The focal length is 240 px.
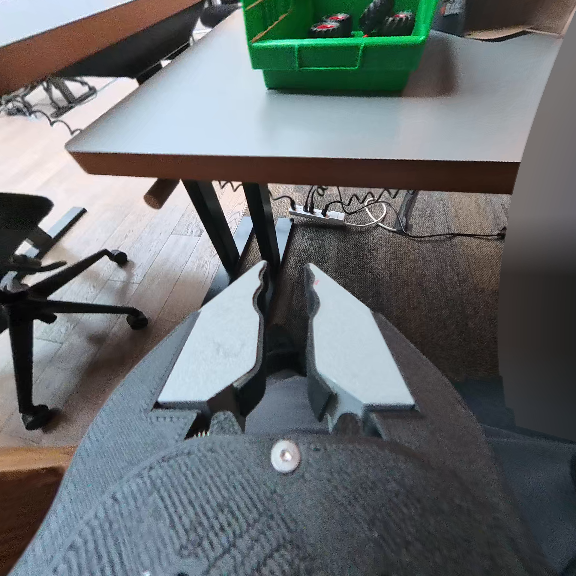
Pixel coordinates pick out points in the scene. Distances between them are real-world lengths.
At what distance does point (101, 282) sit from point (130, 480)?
1.306 m

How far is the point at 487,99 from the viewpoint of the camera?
272mm

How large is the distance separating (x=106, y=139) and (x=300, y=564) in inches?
16.17

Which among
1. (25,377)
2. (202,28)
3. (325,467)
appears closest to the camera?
(325,467)

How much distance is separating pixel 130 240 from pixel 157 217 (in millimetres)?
182

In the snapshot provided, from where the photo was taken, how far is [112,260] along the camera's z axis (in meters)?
1.093

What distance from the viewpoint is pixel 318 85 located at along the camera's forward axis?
0.320 m

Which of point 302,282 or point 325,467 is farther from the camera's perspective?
point 302,282

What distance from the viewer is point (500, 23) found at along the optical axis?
39.6 centimetres

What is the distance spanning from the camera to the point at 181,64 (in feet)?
1.421

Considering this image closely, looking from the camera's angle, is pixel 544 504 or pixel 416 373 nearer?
pixel 416 373

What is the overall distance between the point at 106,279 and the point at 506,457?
4.408 ft

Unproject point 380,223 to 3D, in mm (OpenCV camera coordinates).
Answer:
(421, -293, 1104)

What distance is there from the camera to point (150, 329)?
92.3 centimetres

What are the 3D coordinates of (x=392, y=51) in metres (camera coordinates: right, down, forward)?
(0.114, -0.258, 0.264)

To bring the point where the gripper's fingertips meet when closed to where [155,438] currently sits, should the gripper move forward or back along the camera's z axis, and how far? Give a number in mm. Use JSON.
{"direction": "back", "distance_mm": 96}

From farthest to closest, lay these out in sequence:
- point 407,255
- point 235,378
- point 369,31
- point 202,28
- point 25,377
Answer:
point 202,28 → point 407,255 → point 25,377 → point 369,31 → point 235,378

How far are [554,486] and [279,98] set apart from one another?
46.3 centimetres

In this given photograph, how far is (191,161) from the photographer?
10.58 inches

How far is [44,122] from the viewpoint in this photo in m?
2.199

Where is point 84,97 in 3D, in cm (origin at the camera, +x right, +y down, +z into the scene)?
(-200.2, -187.2, 237.7)

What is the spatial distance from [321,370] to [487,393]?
29.5 centimetres

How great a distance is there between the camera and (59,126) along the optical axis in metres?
2.125

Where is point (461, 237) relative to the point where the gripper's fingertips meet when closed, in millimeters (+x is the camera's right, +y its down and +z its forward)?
(748, -204, 889)

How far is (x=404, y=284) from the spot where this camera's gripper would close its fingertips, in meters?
0.909

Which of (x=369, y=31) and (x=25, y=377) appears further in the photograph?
(x=25, y=377)

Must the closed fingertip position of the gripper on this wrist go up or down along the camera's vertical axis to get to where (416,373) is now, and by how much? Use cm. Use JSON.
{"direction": "down", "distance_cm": 4.0}
